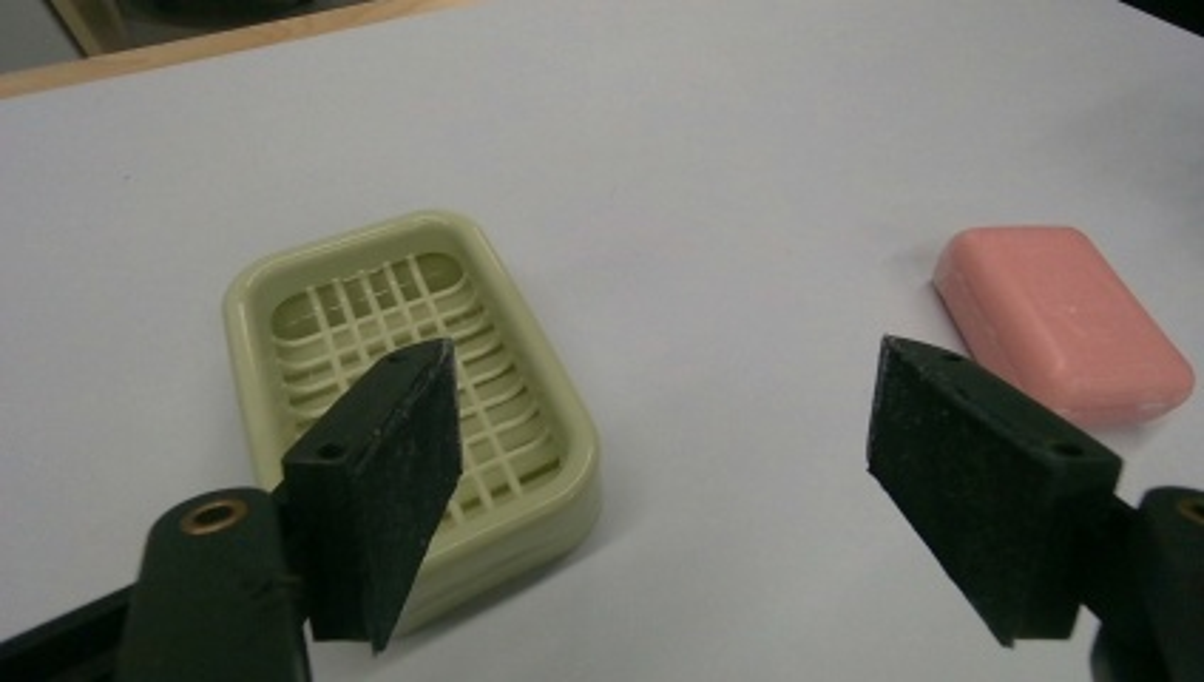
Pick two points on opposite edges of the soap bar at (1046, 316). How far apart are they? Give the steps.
True size: about 8.2 cm
Edge pixels: (975, 228), (1132, 422)
Size in the image = sqrt((1132 - 975)^2 + (422 - 228)^2) = 250 px
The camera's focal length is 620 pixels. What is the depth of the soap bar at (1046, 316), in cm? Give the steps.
Depth = focal length * true size / size in the image = 620 * 8.2 / 250 = 20.3 cm
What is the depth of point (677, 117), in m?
0.312
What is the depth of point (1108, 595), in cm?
6.4
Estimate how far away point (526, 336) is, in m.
0.186
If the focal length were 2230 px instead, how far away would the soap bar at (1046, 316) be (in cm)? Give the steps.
Depth = focal length * true size / size in the image = 2230 * 8.2 / 250 = 73.1 cm
